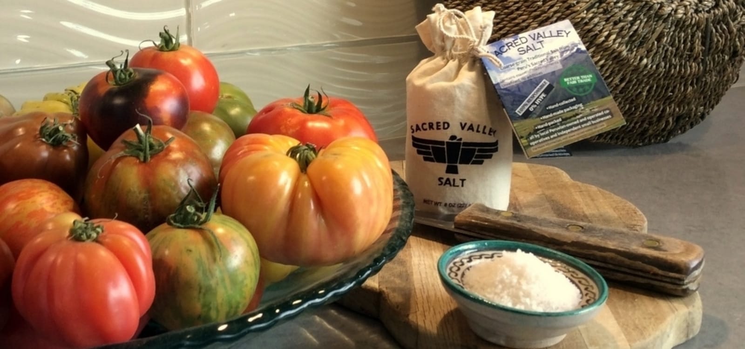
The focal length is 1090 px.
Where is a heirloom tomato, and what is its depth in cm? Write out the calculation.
Position in the image: (308, 196)
Opposite edges: (221, 184), (391, 207)
Size in pixels = sqrt((391 - 221)**2 + (207 - 184)**2) = 172 px
Real size ~ 9.5 cm
Depth = focal length * real size / size in pixels = 1090 * 9.5 / 172 = 60.2 cm
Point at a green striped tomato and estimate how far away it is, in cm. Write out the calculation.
Position in the image: (203, 271)
Opposite edges: (152, 318), (247, 231)
Size in pixels = sqrt((247 - 152)**2 + (318 - 231)**2) = 129 px
Real size ~ 6.6 cm
Depth = focal length * real size / size in pixels = 1090 * 6.6 / 129 = 55.8 cm
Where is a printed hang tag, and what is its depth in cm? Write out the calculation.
Position in the image: (551, 89)
Opposite edges: (510, 38), (589, 136)
Size in pixels = sqrt((589 - 510)**2 + (136 - 38)**2) = 126 px
Real size ~ 8.7 cm
Depth = focal length * real size / size in pixels = 1090 * 8.7 / 126 = 75.3 cm
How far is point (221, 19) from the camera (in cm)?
95.1
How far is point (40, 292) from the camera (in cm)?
51.8
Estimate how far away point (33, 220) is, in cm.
56.3
